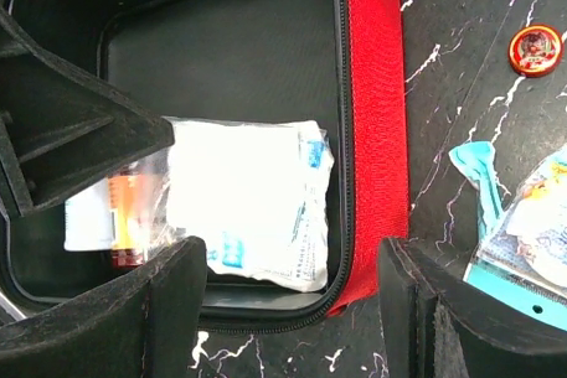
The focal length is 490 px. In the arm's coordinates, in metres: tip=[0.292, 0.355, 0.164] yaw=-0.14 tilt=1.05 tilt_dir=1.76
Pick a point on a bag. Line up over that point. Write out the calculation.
Bag: at (243, 5)
Where the gripper would land: (422, 238)
Offset right in the picture ≈ -0.115 m
Offset up in the picture ≈ 0.155 m
Picture right, in the arm's axes = (cos(yaw), sin(yaw)) = (cos(-0.14), sin(-0.14)) = (0.990, -0.140)
Picture up, in the arm's axes = (-sin(yaw), cos(yaw)) = (0.140, 0.990)
Move = offset right × picture right + offset up × picture up = -0.115 × (0.990, -0.140) + 0.155 × (0.140, 0.990) = (-0.092, 0.170) m
Goal = tip + move = (0.292, 0.355) + (-0.092, 0.170) = (0.200, 0.525) m
Length of the move = √((-0.092)² + 0.170²) = 0.193 m
Lined up to begin with (within 0.02 m)? 0.193 ≥ 0.02, so no
